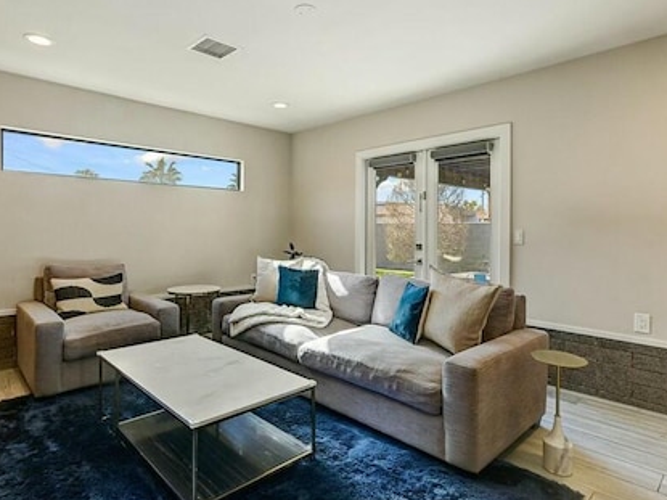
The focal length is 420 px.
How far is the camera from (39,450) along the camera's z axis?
2128mm

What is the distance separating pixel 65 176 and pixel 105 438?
2403 millimetres

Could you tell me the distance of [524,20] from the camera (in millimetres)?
2581

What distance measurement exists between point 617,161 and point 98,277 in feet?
13.6

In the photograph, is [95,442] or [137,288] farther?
[137,288]

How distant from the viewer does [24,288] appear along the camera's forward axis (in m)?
3.34

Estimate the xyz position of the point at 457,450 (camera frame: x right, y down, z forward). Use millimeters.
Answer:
(579, 963, 2106)

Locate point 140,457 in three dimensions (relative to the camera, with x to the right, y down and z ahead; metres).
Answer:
(-1.00, 1.06, 2.11)

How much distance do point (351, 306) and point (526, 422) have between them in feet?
4.66

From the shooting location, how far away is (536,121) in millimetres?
3417

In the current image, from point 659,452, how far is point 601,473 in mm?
496

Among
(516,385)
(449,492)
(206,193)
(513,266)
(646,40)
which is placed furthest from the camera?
(206,193)

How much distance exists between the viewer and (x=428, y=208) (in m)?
4.15

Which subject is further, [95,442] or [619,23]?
[619,23]

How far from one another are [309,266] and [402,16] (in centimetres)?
205

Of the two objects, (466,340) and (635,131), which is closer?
(466,340)

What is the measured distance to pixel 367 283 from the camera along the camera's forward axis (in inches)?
135

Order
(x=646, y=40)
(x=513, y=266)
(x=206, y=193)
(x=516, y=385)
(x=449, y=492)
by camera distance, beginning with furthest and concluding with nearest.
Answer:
(x=206, y=193), (x=513, y=266), (x=646, y=40), (x=516, y=385), (x=449, y=492)

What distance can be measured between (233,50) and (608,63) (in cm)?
266

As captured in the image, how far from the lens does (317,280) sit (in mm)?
3586

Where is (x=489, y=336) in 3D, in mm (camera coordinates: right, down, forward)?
(922, 517, 2628)

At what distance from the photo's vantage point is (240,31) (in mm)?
2591

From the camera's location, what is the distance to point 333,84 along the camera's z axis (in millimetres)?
3608
